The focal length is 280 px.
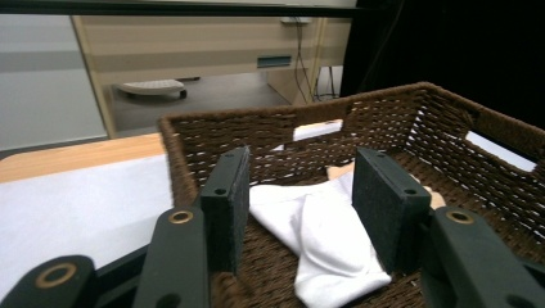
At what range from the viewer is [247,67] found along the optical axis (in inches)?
61.26

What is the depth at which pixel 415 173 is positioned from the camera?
411mm

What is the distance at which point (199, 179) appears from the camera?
1.029ft

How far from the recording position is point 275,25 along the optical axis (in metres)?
1.472

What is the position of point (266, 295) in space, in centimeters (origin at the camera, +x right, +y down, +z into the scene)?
(-0.6, 12.7, 24.8)

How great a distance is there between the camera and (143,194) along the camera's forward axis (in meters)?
0.347

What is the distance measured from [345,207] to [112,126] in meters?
1.433

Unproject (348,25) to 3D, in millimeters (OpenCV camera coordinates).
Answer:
(455, -774, 1661)

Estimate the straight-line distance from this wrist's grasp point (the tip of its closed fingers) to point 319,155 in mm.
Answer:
270

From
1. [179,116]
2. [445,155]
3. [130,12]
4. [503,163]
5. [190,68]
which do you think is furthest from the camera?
[190,68]

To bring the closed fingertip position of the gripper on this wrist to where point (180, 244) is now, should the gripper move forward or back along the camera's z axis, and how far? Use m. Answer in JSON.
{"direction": "back", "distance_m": 0.055}

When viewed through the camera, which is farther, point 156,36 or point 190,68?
point 190,68

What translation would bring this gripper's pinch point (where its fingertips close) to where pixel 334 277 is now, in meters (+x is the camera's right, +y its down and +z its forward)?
(0.046, 0.104, 0.135)

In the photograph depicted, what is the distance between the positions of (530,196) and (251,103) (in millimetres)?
1773

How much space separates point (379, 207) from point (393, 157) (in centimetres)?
39.4

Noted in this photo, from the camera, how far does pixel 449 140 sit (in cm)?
39.3

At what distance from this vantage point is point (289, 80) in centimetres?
195.1

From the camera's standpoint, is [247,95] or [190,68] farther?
[247,95]

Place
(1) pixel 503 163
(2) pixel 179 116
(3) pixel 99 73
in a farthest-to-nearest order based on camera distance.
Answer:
(3) pixel 99 73 > (1) pixel 503 163 > (2) pixel 179 116

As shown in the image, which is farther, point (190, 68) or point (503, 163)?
point (190, 68)

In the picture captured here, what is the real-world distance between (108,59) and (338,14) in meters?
1.076

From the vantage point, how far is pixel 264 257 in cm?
27.9

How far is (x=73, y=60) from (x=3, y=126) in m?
0.431

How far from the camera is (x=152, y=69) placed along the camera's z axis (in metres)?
1.353

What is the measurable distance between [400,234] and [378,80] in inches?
64.75

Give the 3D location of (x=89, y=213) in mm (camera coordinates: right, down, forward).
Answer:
(-209, 68, 316)

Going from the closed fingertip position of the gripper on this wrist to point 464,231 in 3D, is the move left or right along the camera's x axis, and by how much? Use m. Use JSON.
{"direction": "right", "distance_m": 0.032}
